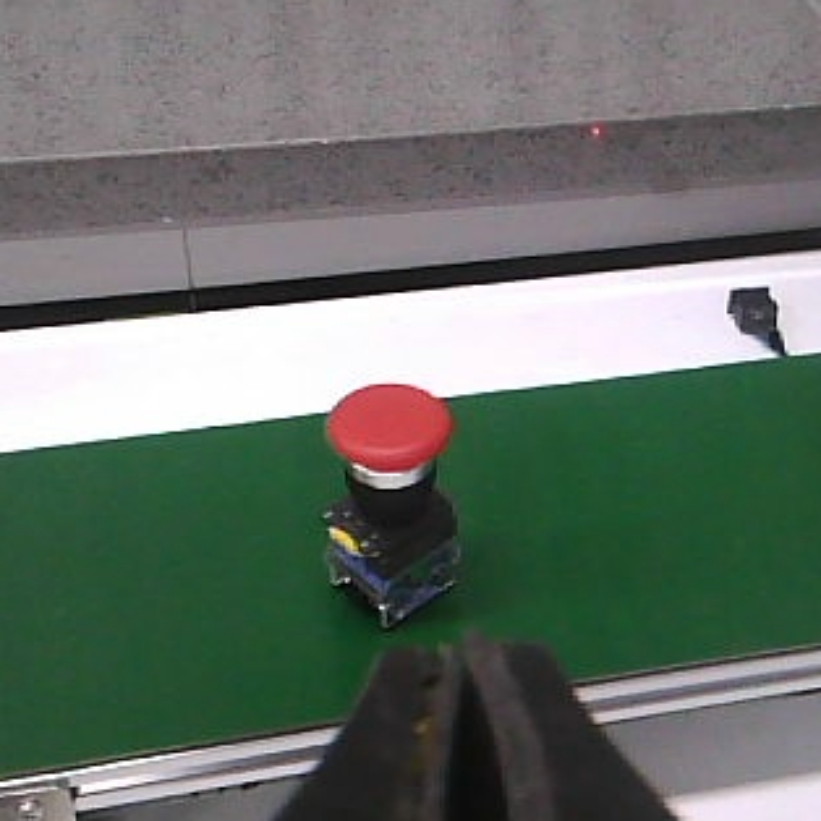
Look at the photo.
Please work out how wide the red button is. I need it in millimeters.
Around 37 millimetres
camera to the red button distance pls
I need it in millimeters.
Around 384 millimetres
